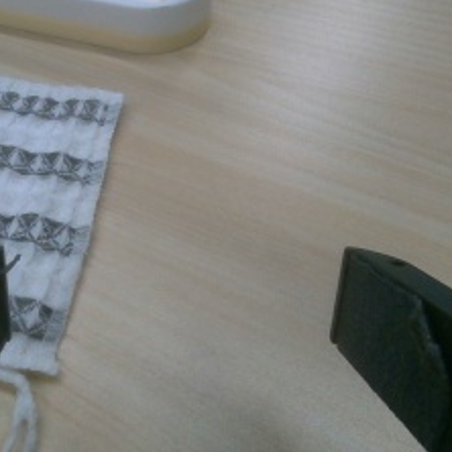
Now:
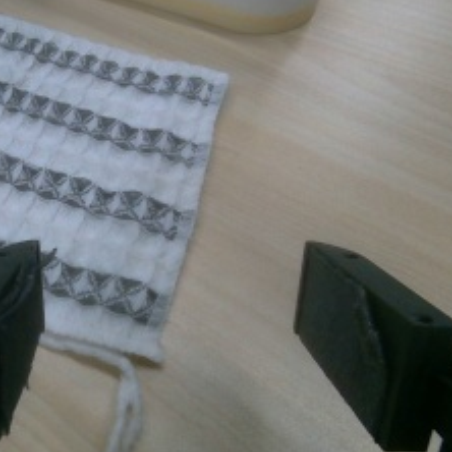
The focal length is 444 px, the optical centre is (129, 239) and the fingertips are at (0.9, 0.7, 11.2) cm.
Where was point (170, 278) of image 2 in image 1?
[66, 293]
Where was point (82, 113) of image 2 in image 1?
out of view
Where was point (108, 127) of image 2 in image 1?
[8, 155]
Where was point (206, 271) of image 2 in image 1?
[104, 284]
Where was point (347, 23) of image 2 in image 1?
[243, 37]
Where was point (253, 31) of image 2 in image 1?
[150, 51]
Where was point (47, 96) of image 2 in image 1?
out of view
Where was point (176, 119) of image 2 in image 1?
[73, 140]
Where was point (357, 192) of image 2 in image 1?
[262, 197]
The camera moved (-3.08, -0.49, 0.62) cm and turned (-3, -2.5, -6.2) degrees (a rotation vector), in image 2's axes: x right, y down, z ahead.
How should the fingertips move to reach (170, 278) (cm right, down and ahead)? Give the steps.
Match in image 1: (66, 293)
Lens distortion: small
Corrected for the turn = (66, 293) rotated by (3, 2.5, 6.2) degrees = (82, 263)
Disparity in x = 82 - 170 = -88 px
Pixels from centre = 82 - 129 = -47 px
Depth = (focal length · move right - pixels from centre · move ahead) / disparity = (444 · (-3.08) - (-47) · 0.62) / (-88) = (-1367.52 - (-29.14)) / (-88) = -1338.38 / (-88) = 15.2 cm
Right of the camera = (x - centre x) · depth / focal length = (170 - 129) · 15.2 / 444 = 1.4 cm
Down from the camera = (y - centre y) · depth / focal length = (278 - 239) · 15.2 / 444 = 1.3 cm
From the fingertips = (right, down, depth) - fingertips = (1.4, 1.3, 15.2) - (0.9, 0.7, 11.2) = (0.5, 0.6, 4.0) cm
Between the fingers? no
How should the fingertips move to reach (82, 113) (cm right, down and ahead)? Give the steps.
Match in image 1: out of view, so can't triangulate
Estimated depth ≈ 19.5 cm
Right of the camera = (x - centre x) · depth / focal length = (82 - 129) · 19.5 / 444 = -2.1 cm
Down from the camera = (y - centre y) · depth / focal length = (113 - 239) · 19.5 / 444 = -5.5 cm
From the fingertips = (right, down, depth) - fingertips = (-2.1, -5.5, 19.5) - (0.9, 0.7, 11.2) = (-3.0, -6.2, 8.3) cm
Between the fingers? no
